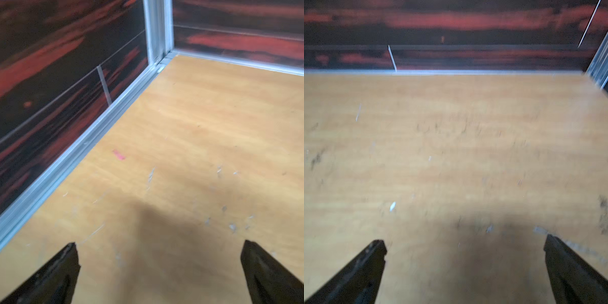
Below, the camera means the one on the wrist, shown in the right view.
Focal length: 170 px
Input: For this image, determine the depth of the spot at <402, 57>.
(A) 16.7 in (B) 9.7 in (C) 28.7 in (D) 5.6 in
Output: (A)
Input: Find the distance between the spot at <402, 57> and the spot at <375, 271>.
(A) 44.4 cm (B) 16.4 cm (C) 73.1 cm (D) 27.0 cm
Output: (A)
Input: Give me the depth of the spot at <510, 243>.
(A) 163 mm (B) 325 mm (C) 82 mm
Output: (A)
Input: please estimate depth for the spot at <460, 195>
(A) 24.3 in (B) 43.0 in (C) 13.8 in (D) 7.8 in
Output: (D)
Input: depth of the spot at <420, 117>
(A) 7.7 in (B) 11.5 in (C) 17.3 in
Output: (B)
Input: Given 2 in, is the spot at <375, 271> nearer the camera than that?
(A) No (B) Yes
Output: (A)
